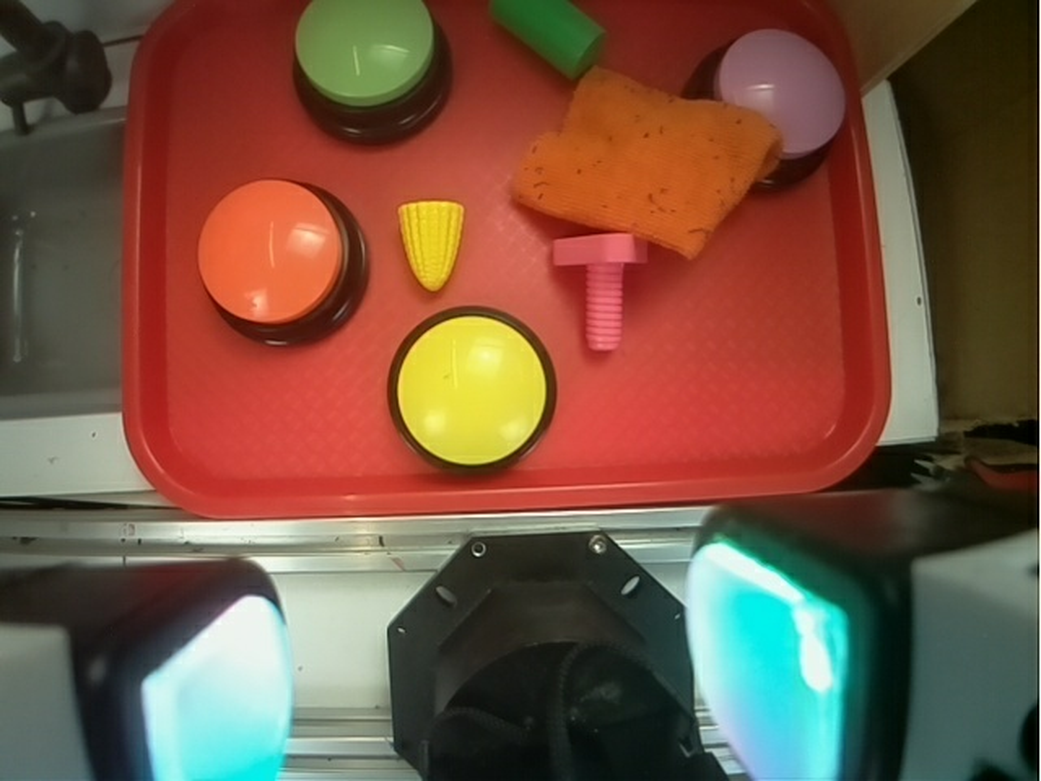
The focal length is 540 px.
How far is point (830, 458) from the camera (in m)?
0.285
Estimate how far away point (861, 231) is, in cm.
28.8
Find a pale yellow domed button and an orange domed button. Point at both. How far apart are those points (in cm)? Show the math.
Pale yellow domed button: pixel (474, 388), depth ≈ 25.3 cm
Orange domed button: pixel (277, 256), depth ≈ 25.7 cm
Difference across the image ≈ 11.5 cm
Depth difference = 25.7 - 25.3 = 0.4 cm
Straight-line distance = sqrt(difference across the image^2 + depth difference^2) = sqrt(11.5^2 + 0.4^2) = 11.5 cm
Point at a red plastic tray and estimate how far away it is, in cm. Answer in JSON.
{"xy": [765, 422], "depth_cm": 29.2}
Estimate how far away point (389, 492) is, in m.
0.276
